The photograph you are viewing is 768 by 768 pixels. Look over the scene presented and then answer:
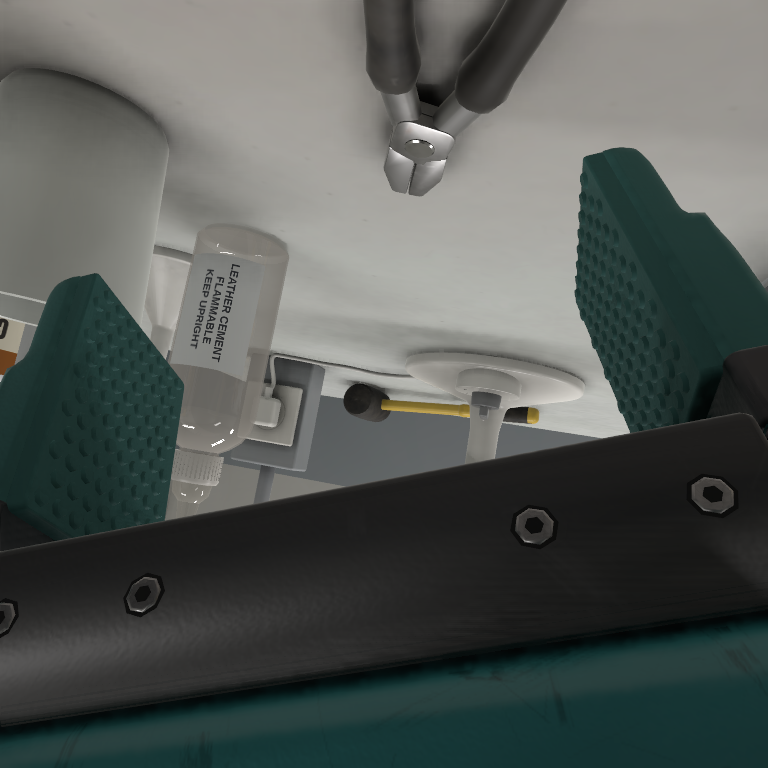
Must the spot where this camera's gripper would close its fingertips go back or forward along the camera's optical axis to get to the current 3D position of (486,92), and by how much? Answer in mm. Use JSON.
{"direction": "forward", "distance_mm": 59}

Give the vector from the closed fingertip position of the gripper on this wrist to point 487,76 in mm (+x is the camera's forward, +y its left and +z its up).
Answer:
(52, -38, 72)

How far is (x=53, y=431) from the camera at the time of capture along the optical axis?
0.319 feet

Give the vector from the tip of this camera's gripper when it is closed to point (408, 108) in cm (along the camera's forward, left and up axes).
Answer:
(7.9, -1.5, 7.4)

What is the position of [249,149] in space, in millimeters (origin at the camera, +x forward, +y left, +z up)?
(283, 63, 110)

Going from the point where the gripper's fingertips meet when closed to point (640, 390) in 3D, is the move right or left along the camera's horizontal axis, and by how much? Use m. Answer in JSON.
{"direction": "right", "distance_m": 0.051}

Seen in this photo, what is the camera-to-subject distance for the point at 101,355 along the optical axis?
0.12 m

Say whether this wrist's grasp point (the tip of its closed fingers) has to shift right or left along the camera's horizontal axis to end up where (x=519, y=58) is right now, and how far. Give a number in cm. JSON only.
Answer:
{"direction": "right", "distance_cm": 4.5}

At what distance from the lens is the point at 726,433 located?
0.210 feet

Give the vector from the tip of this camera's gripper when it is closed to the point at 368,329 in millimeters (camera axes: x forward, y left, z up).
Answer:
(483, 9, 34)

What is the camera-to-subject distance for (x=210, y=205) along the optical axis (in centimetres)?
36.0

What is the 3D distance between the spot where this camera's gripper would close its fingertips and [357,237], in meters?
0.25

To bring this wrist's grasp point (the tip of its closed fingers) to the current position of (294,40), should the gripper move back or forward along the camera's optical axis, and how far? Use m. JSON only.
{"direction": "forward", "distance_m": 0.073}

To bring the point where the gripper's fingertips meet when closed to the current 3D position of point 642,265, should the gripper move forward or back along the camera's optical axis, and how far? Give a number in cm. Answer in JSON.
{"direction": "back", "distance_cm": 3.9}

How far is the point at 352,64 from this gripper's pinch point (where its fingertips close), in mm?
121

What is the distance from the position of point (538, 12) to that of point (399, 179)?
4.24 inches

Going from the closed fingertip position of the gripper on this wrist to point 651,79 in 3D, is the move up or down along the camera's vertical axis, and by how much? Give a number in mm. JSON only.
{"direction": "up", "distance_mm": 76}

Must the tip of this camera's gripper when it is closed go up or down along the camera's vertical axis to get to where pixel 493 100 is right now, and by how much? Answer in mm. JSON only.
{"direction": "up", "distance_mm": 69}

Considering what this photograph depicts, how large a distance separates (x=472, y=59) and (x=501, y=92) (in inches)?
0.52
